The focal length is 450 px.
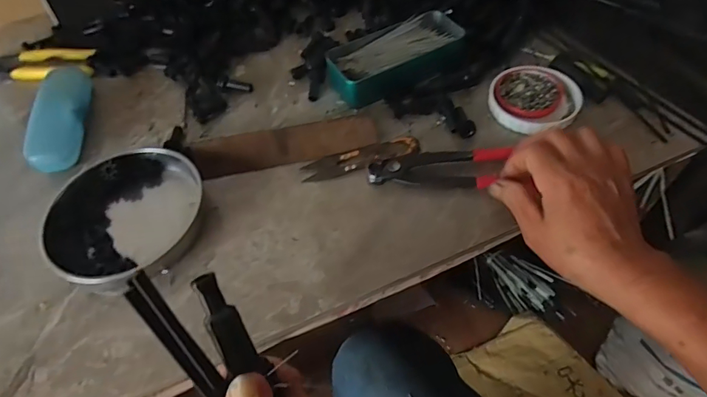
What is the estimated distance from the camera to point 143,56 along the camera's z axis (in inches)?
23.16

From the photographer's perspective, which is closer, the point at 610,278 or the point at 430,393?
the point at 610,278

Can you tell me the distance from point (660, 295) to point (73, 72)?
62.9cm

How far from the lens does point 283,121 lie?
49.7 cm

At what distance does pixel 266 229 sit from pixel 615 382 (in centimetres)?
99.5

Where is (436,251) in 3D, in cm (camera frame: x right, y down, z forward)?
(7.1, 4.5, 38.6)

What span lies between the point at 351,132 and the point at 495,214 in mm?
162

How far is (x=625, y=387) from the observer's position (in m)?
1.012

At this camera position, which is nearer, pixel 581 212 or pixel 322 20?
pixel 581 212

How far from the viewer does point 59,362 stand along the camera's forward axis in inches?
13.78

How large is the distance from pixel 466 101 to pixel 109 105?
0.419m

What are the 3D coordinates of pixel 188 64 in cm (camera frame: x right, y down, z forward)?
(-20.3, -16.5, 55.4)

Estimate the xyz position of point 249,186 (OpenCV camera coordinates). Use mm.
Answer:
(-101, -12, 440)

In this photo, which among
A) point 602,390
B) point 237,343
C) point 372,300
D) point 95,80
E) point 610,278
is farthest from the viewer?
point 602,390

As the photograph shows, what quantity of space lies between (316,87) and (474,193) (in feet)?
0.732

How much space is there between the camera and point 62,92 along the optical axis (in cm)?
51.1

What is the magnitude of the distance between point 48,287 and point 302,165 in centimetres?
25.2

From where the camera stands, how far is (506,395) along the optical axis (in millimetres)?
1038

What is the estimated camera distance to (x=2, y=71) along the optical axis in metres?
0.607

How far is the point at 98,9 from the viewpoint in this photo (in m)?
0.662

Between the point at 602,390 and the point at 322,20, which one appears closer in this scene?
the point at 322,20

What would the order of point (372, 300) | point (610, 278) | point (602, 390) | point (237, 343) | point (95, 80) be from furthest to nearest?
1. point (602, 390)
2. point (95, 80)
3. point (372, 300)
4. point (610, 278)
5. point (237, 343)

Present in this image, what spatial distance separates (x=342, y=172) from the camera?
43.8 cm
